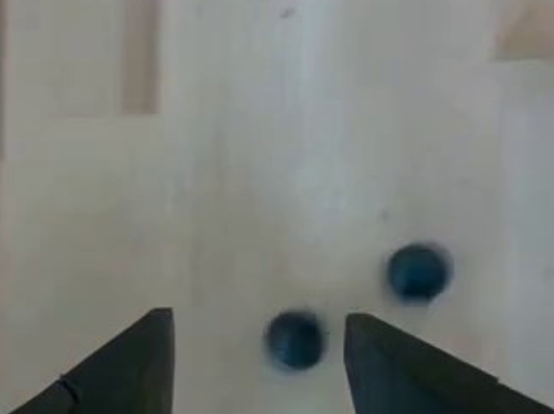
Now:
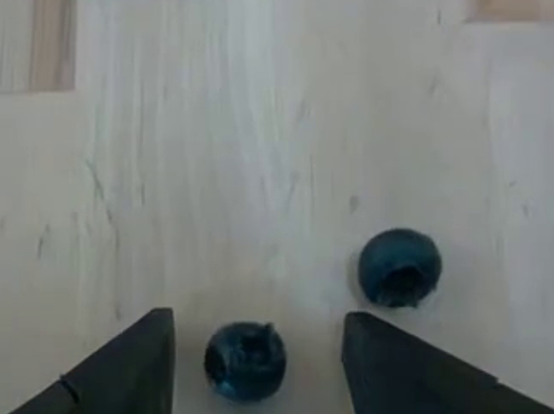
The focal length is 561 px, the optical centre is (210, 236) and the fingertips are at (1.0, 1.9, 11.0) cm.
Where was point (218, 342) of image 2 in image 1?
[277, 322]
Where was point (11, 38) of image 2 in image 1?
[107, 67]
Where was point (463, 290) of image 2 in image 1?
[469, 288]
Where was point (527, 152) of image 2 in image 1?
[532, 175]
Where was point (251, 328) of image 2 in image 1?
[302, 312]
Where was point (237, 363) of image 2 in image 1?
[293, 335]
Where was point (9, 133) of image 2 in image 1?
[108, 149]
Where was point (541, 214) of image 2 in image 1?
[537, 228]
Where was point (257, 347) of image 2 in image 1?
[309, 325]
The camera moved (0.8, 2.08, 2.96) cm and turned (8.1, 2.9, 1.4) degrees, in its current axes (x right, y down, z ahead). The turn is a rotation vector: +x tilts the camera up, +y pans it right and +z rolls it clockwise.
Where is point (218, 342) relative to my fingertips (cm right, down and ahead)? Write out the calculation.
Match in image 1: (277, 322)
Lens distortion: small
Without the rotation = (277, 322) rotated by (-8.1, -2.9, -1.4) degrees = (253, 404)
Disparity in y = 404 - 342 = 62 px
Pixels from centre = 404 - 236 = 168 px
Depth = (focal length × move down - pixels from centre × move ahead) / disparity = (561 × 2.08 - 168 × 2.96) / 62 = (1166.88 - 497.28) / 62 = 669.6 / 62 = 10.8 cm
Right of the camera = (x - centre x) × depth / focal length = (218 - 210) × 10.8 / 561 = 0.2 cm
Down from the camera = (y - centre y) × depth / focal length = (342 - 236) × 10.8 / 561 = 2.0 cm
From the fingertips = (right, down, depth) - fingertips = (0.2, 2.0, 10.8) - (1.0, 1.9, 11.0) = (-0.8, 0.1, -0.2) cm
Would closing now pinch that exact spot? yes
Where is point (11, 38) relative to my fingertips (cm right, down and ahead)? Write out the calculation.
Match in image 1: (107, 67)
Lens distortion: small
Without the rotation = (107, 67) rotated by (-8.1, -2.9, -1.4) degrees = (78, 152)
Disparity in y = 152 - 38 = 114 px
Pixels from centre = 152 - 236 = -84 px
Depth = (focal length × move down - pixels from centre × move ahead) / disparity = (561 × 2.08 - (-84) × 2.96) / 114 = (1166.88 - (-248.64)) / 114 = 1415.52 / 114 = 12.4 cm
Right of the camera = (x - centre x) × depth / focal length = (11 - 210) × 12.4 / 561 = -4.4 cm
Down from the camera = (y - centre y) × depth / focal length = (38 - 236) × 12.4 / 561 = -4.4 cm
From the fingertips = (right, down, depth) - fingertips = (-4.4, -4.4, 12.4) - (1.0, 1.9, 11.0) = (-5.4, -6.3, 1.4) cm
Would closing now pinch that exact spot? no
